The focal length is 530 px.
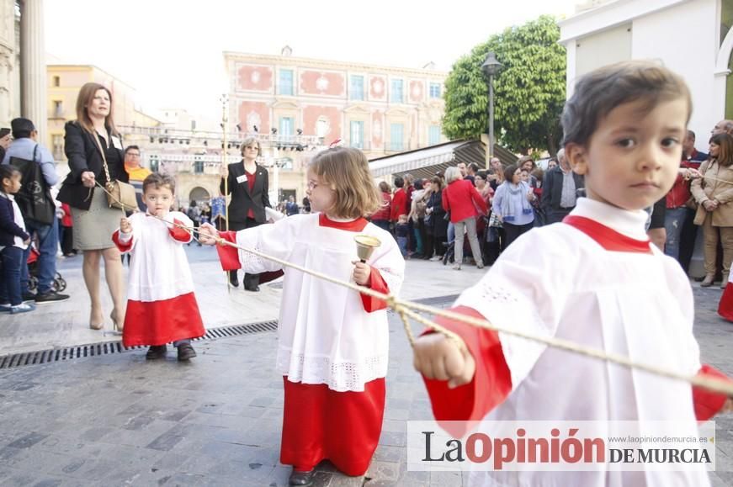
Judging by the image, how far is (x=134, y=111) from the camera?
168 ft

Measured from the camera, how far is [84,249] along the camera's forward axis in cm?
463

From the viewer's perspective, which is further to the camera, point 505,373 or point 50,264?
point 50,264

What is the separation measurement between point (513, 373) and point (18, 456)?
2.62 m

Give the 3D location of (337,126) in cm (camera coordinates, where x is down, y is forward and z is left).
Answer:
(-1039, 4694, 262)

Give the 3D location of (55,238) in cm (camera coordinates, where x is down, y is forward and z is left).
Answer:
(-6, 673, 396)

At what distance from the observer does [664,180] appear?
1.27 metres

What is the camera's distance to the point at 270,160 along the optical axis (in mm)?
34719

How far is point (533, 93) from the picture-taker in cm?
2488

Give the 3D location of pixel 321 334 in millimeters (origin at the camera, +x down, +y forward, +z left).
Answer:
(421, 2445, 210)

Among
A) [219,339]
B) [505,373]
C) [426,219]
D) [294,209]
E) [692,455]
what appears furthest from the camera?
[294,209]

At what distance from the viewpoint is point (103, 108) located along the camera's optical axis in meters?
4.71

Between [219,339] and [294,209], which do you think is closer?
[219,339]

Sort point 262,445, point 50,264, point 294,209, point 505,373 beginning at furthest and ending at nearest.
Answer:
point 294,209
point 50,264
point 262,445
point 505,373

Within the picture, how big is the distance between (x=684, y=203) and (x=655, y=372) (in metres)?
7.80

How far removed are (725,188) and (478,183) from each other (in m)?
4.42

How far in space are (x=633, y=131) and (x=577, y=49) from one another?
37.8ft

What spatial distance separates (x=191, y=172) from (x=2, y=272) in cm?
4083

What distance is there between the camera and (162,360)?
4.23 meters

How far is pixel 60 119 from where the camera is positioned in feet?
144

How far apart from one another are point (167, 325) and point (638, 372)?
3589 millimetres

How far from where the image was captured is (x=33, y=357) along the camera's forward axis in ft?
14.0

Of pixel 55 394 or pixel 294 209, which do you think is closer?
pixel 55 394
